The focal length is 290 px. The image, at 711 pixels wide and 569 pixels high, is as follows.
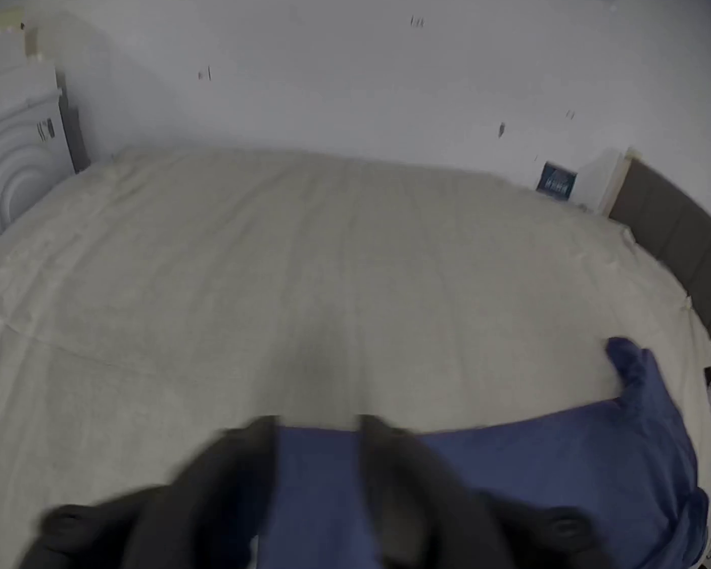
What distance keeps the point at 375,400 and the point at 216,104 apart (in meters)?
0.959

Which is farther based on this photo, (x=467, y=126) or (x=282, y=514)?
(x=467, y=126)

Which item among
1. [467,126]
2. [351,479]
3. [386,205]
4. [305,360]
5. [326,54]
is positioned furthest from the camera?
[467,126]

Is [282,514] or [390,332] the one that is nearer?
[282,514]

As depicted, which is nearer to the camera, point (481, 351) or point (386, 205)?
point (481, 351)

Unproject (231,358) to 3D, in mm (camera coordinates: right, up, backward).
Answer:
(-117, -71, -249)

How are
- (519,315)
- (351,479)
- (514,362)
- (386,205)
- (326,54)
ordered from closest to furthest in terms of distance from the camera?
(351,479) < (514,362) < (519,315) < (386,205) < (326,54)

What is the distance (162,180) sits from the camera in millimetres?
545

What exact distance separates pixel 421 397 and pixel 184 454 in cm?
21.3

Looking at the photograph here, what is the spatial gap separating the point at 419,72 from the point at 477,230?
0.552 m

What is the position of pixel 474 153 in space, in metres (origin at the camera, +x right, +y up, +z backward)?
(0.409, 0.437, -0.859)

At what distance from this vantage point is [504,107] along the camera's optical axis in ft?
2.457

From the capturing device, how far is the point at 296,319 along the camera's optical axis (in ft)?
0.974

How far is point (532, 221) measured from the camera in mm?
628

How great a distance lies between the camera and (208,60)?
632 mm

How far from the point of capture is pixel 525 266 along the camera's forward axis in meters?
0.457

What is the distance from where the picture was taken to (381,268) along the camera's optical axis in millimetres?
384

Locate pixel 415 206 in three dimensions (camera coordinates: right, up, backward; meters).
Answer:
(0.123, 0.157, -0.564)

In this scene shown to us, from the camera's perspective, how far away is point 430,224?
0.510 m

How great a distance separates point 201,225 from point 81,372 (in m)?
0.293

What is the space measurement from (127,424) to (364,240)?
0.383 meters

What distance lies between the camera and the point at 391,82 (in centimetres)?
72.3

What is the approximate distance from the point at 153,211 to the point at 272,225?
0.247 meters
